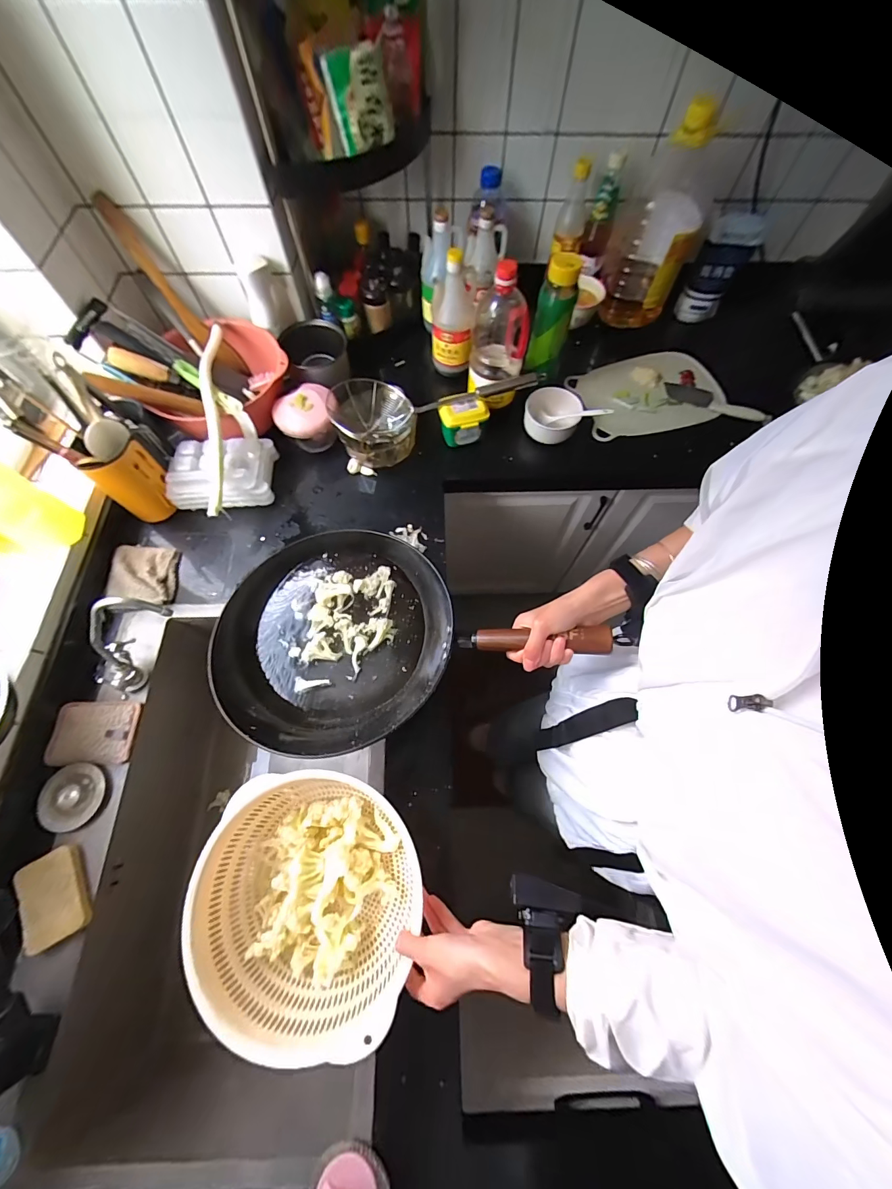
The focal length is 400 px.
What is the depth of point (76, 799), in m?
0.57
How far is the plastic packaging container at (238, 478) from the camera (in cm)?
74.6
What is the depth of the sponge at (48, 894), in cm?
52.3
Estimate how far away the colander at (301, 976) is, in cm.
49.1
